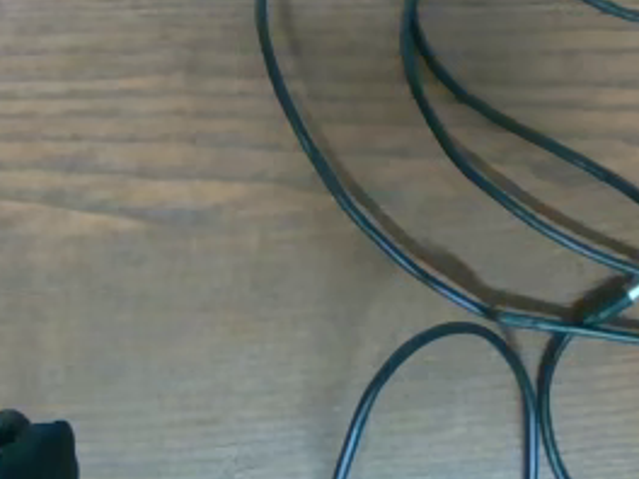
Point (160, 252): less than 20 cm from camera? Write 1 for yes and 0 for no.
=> 0
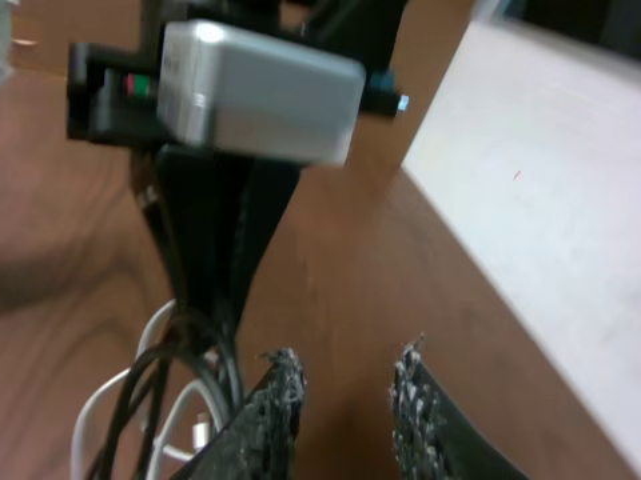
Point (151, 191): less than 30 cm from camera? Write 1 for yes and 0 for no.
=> 1
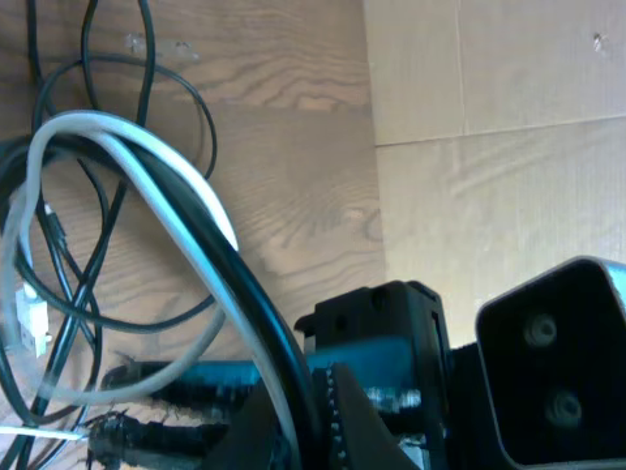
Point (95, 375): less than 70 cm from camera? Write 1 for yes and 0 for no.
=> 1
